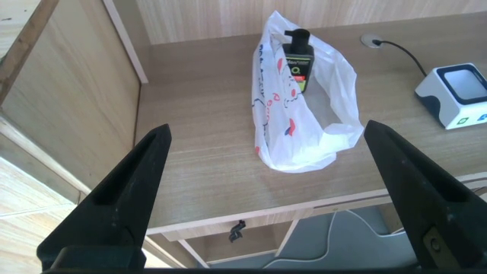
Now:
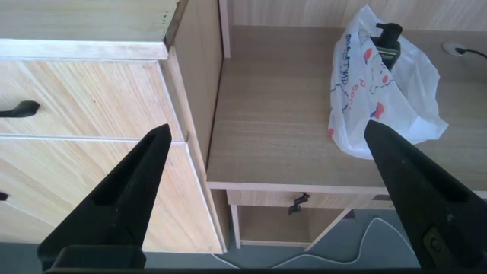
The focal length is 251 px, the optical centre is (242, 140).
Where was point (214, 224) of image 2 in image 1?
[164, 261]
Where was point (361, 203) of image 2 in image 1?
[303, 214]
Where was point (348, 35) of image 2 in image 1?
[261, 45]
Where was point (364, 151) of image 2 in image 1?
[287, 167]
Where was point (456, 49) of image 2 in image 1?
[373, 41]
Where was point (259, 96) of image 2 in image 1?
[182, 121]
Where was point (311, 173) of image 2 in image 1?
[241, 200]
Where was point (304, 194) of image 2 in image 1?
[240, 221]
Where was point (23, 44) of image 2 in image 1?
out of view
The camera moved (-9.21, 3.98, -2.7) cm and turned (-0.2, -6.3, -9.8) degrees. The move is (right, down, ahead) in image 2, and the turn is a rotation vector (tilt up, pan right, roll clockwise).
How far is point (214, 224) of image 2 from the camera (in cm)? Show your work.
Same point in image 1: (164, 261)
Lens distortion: small
With the camera's turn undone = (164, 261) rotated by (0.2, 6.3, 9.8) degrees = (175, 244)
Shift in x = 175 - 214 = -39 px
Pixels from centre = 175 - 242 = -67 px
Depth = (focal length * move right - pixels from centre * move ahead) / shift = (251 * (-9.21) - (-67) * (-2.7)) / (-39) = (-2311.71 - 180.9) / (-39) = -2492.61 / (-39) = 63.9 cm
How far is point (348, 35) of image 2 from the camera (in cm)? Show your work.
Same point in image 1: (261, 45)
Lens distortion: small
With the camera's turn undone = (261, 45) rotated by (0.2, 6.3, 9.8) degrees = (305, 49)
Shift in x = 305 - 348 = -43 px
Pixels from centre = 305 - 242 = 63 px
Depth = (focal length * move right - pixels from centre * move ahead) / shift = (251 * (-9.21) - 63 * (-2.7)) / (-43) = (-2311.71 - (-170.1)) / (-43) = -2141.61 / (-43) = 49.8 cm
